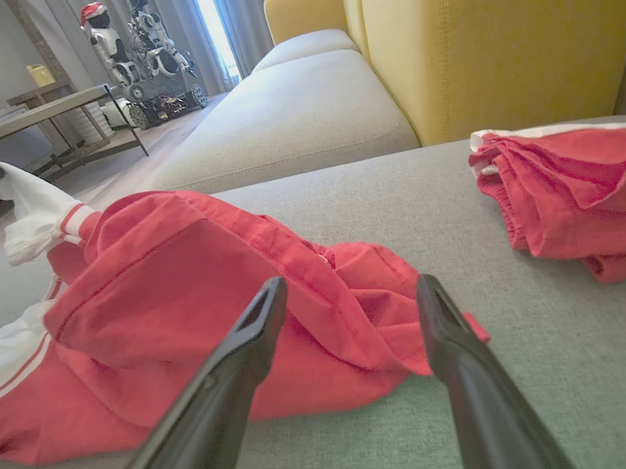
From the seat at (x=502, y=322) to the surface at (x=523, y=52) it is 45 cm.
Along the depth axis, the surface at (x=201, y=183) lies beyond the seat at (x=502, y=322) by 47 cm.
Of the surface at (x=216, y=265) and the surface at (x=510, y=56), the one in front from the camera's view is the surface at (x=216, y=265).
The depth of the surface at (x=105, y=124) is 321 cm.
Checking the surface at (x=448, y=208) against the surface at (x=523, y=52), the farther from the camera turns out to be the surface at (x=523, y=52).
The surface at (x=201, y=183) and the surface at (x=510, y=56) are 56 cm apart.
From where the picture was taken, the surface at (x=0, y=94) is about 254 cm away.
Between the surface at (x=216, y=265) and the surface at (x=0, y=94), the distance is 342 cm.
